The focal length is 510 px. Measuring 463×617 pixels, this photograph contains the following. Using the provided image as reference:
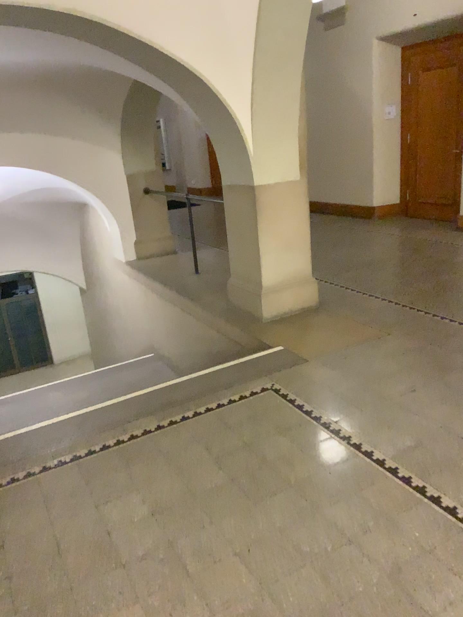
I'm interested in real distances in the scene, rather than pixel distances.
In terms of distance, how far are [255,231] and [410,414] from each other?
6.59 feet

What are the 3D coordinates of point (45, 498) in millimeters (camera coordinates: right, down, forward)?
(-876, 936, 2428)

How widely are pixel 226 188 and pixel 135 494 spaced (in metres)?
2.78

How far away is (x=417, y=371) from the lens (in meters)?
3.26

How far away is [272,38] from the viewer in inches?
145

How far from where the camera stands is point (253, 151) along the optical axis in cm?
401

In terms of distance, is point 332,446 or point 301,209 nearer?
point 332,446

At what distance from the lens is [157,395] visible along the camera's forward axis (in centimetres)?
332

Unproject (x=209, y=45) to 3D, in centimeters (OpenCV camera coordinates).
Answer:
(-14, -177, 354)

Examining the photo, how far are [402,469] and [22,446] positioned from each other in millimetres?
2010

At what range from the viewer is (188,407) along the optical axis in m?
3.10

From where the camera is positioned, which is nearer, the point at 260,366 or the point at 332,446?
the point at 332,446

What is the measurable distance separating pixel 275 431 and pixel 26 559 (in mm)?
1320

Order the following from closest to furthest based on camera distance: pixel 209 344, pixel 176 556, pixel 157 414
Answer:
pixel 176 556 → pixel 157 414 → pixel 209 344

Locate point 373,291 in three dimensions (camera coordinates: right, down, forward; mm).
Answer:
(1345, -95, 4801)

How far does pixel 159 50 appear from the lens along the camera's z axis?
3.45 meters

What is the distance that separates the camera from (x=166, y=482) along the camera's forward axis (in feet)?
8.05

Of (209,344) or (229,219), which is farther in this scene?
(209,344)

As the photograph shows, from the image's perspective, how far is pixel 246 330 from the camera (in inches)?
171

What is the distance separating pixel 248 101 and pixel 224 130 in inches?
11.8

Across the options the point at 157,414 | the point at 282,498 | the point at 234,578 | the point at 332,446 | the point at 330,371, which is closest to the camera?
the point at 234,578

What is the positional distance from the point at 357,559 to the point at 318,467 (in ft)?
1.83

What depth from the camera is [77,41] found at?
3.69m
